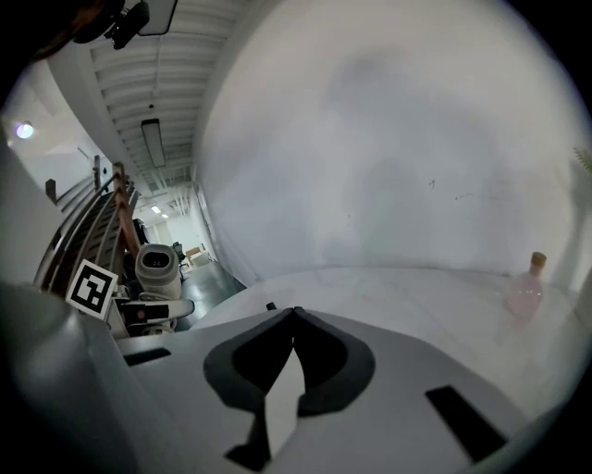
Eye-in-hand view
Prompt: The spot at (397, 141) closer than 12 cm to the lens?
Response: No.

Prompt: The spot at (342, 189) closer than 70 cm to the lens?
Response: Yes.

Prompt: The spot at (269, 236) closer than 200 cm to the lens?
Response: Yes.

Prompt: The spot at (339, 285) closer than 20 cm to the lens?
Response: No.

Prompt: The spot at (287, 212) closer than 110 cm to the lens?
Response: Yes.

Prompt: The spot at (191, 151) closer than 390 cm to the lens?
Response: Yes.

